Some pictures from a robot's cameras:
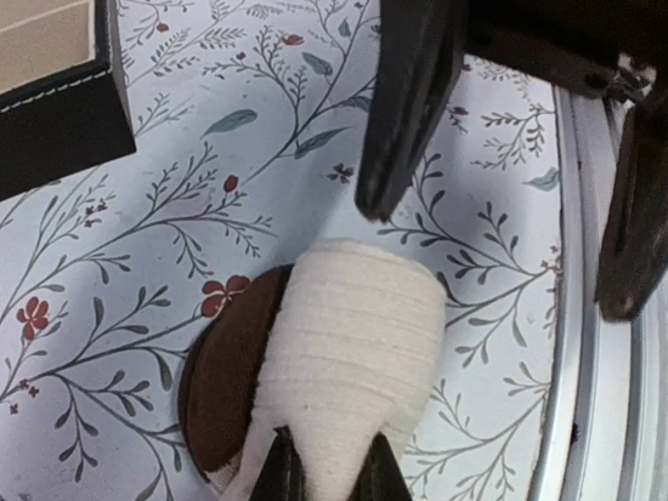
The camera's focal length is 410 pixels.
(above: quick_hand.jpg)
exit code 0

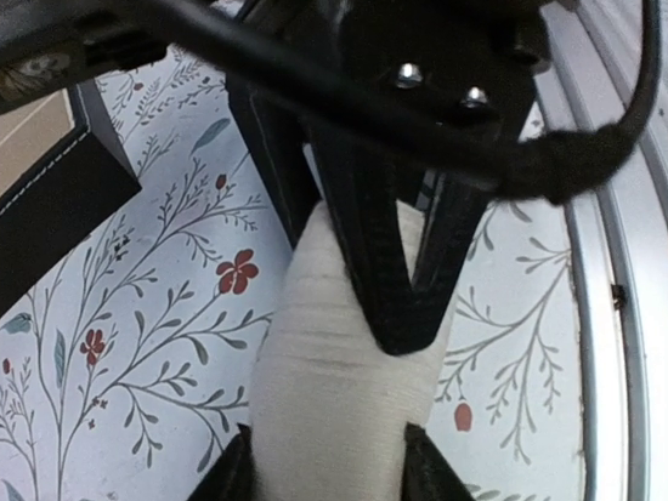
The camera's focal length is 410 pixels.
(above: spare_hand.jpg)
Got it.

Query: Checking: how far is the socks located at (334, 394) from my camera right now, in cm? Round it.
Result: 8
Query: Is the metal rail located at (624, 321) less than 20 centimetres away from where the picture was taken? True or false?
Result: true
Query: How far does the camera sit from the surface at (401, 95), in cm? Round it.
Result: 8
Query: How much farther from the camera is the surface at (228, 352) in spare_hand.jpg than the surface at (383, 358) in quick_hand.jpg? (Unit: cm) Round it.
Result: 5
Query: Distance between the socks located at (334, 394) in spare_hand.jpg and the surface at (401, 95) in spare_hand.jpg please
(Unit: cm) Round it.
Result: 6
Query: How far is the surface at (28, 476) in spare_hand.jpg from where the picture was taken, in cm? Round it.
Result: 13
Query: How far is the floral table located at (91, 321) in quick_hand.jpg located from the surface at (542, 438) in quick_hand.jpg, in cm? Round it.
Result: 16
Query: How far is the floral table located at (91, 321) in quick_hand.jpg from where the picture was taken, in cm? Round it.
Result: 12
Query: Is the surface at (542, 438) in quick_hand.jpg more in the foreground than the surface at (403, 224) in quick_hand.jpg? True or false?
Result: true
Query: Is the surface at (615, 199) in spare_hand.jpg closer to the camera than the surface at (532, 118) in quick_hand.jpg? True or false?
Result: true
